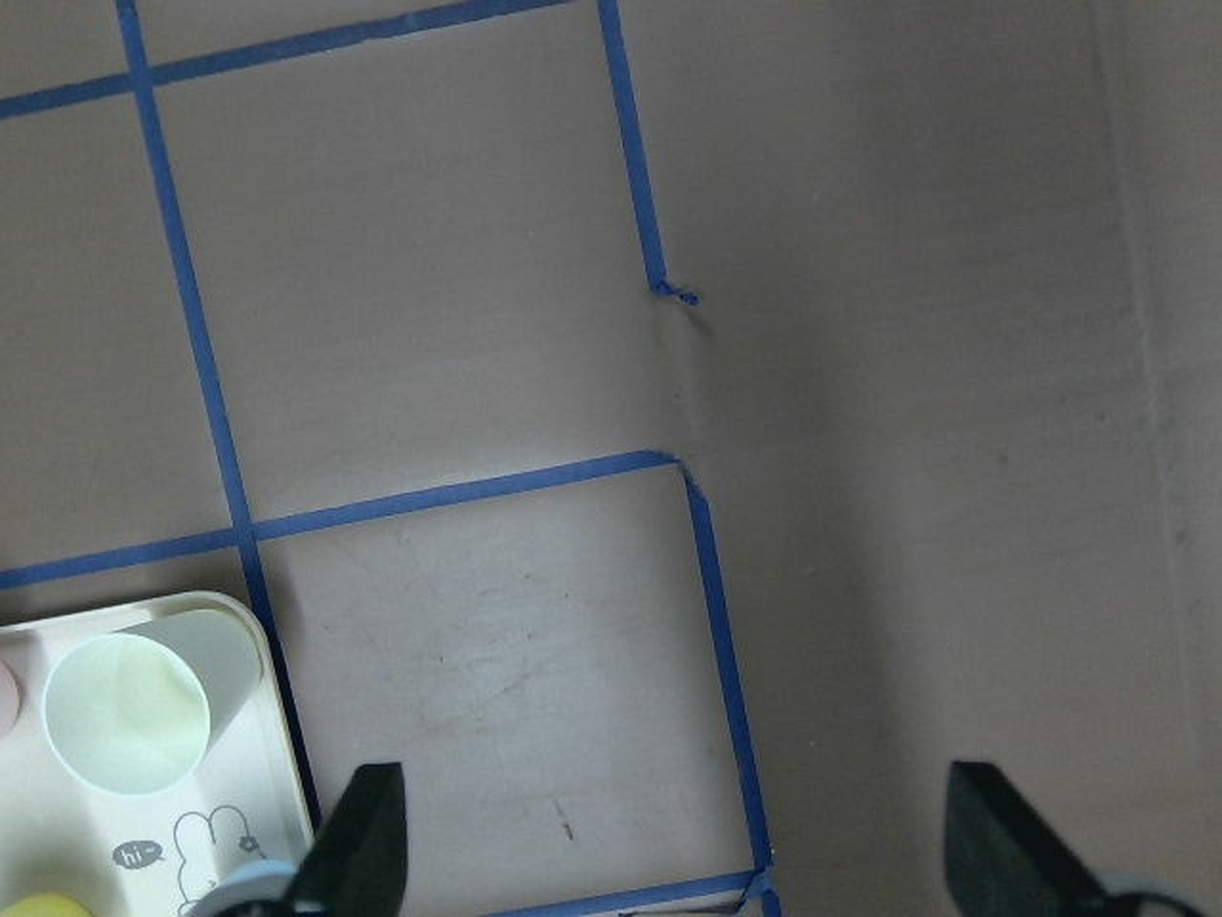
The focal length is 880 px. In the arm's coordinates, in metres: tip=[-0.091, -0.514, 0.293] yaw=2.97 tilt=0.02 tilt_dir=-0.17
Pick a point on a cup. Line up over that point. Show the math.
Cup: at (146, 696)
Going straight down, the gripper lands at: (652, 513)
Error right in the picture ≈ -0.255 m
Error up in the picture ≈ -0.086 m
Picture right, in the arm's axes = (cos(yaw), sin(yaw)) = (cos(2.97), sin(2.97)) = (-0.985, 0.171)
Picture up, in the arm's axes = (-sin(yaw), cos(yaw)) = (-0.171, -0.985)
Move = error right × picture right + error up × picture up = -0.255 × (-0.985, 0.171) + (-0.086) × (-0.171, -0.985) = (0.266, 0.041) m
New position = tip + move = (-0.091, -0.514) + (0.266, 0.041) = (0.175, -0.473) m
Length of the move = √(0.266² + 0.041²) = 0.269 m
Lined up already (within 0.02 m)? 0.269 ≥ 0.02, so no
